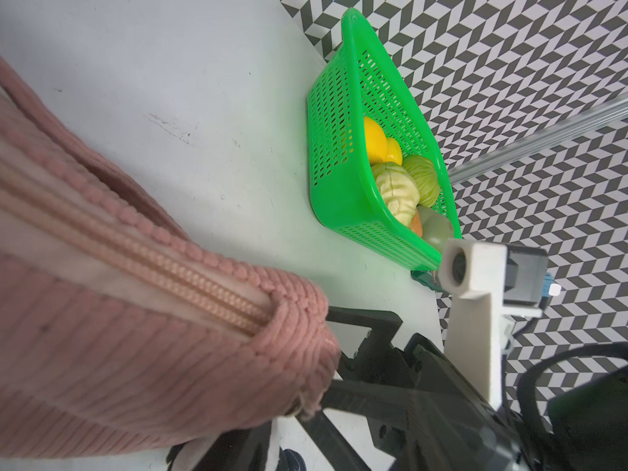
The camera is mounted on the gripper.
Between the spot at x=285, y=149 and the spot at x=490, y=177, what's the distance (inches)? Just about 27.3 in.
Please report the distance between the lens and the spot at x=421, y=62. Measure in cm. Its depth is about 50.4 cm.
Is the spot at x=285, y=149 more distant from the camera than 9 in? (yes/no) yes
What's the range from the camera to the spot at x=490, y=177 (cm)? Approximately 76.3 cm.
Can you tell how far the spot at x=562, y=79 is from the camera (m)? It's about 0.536 m away.
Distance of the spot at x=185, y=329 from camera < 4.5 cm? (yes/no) no
